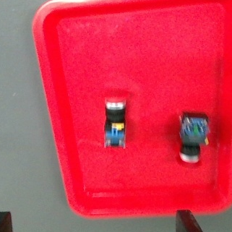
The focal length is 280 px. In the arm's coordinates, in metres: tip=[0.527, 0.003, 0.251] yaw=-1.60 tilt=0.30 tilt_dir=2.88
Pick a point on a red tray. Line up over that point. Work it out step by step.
Red tray: at (49, 91)
Where the gripper would land: (116, 105)
Offset right in the picture ≈ -0.093 m
Offset up in the picture ≈ 0.018 m
Picture right, in the arm's axes = (cos(yaw), sin(yaw)) = (cos(-1.60), sin(-1.60)) = (-0.029, -1.000)
Picture up, in the arm's axes = (-sin(yaw), cos(yaw)) = (1.000, -0.029)
Move = offset right · picture right + offset up · picture up = -0.093 · (-0.029, -1.000) + 0.018 · (1.000, -0.029) = (0.021, 0.092) m
New position = tip + move = (0.527, 0.003) + (0.021, 0.092) = (0.548, 0.095) m
Distance to move = √(0.021² + 0.092²) = 0.094 m
Already lined up (within 0.02 m)? 0.094 ≥ 0.02, so no
